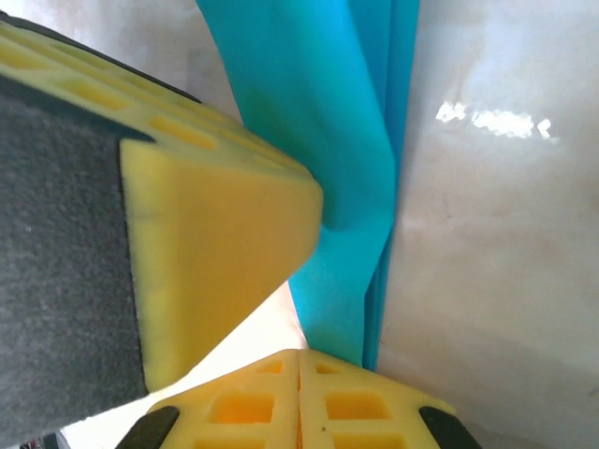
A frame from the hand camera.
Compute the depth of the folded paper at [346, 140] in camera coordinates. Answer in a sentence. The depth of the folded paper at [346, 140] is 68 mm.
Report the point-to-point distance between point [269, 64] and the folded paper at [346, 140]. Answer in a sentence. Between point [269, 64] and the folded paper at [346, 140], the distance is 23 mm.
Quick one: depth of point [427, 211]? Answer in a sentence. Seen from the camera, point [427, 211] lies at a depth of 64 mm.
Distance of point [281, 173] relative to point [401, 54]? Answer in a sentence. The direct distance between point [401, 54] and point [281, 173] works out to 28 mm.
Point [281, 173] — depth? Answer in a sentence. Judging by eye, point [281, 173] is 58 mm from the camera.
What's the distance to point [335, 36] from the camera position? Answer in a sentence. The depth at point [335, 36] is 63 mm.
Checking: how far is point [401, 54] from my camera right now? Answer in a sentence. Along the camera's viewing axis, point [401, 54] is 59 mm out.
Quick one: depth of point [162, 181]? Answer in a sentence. From where the picture was taken, point [162, 181] is about 38 mm away.
